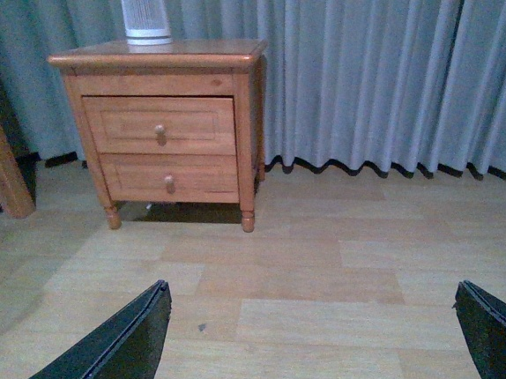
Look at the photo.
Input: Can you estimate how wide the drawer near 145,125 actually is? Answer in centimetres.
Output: About 14.2 centimetres.
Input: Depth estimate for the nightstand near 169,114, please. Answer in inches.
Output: About 34.1 inches.
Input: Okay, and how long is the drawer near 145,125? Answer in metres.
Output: About 0.373 metres.
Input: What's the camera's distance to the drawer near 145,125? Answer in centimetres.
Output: About 88.2 centimetres.
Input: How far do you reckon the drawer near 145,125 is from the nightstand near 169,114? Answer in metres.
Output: About 0.071 metres.
